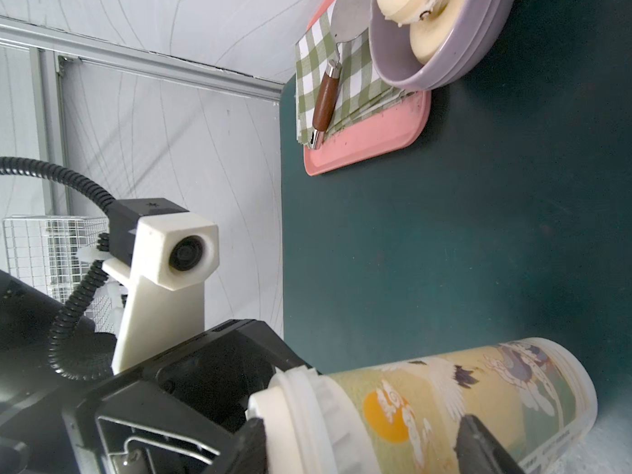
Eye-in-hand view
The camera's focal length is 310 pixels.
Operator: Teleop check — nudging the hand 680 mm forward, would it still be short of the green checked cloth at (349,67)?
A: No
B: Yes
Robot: A
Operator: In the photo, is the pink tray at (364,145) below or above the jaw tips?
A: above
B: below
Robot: A
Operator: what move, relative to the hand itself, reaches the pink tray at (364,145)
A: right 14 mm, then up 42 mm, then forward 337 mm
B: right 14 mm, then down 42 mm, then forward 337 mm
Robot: A
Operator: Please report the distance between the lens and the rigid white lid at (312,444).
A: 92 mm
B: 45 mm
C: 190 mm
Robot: A
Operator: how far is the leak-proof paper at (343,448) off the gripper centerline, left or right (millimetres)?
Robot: Left 3 mm
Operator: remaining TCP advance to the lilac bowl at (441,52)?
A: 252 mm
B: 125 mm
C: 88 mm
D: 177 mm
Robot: D
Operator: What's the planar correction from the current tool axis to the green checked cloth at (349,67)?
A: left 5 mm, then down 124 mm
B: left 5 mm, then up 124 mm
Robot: B
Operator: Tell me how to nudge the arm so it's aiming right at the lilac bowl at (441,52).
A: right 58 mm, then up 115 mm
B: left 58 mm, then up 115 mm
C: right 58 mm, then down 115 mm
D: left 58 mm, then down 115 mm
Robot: A
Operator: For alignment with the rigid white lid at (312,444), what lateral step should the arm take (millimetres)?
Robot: Left 12 mm
